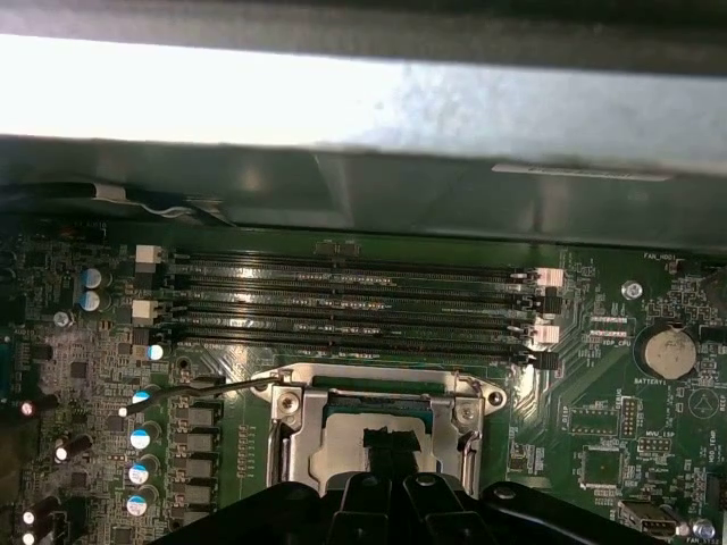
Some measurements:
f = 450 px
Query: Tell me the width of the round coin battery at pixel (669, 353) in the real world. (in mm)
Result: 23 mm, roughly.
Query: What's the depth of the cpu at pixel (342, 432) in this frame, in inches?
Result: About 7.0 in.
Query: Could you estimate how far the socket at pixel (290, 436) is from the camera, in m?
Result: The socket at pixel (290, 436) sits about 0.178 m away.
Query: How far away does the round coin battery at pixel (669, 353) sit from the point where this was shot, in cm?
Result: About 17.6 cm from the camera.
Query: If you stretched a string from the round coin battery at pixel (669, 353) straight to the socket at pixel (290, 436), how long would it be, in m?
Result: Best guess: 0.154 m.
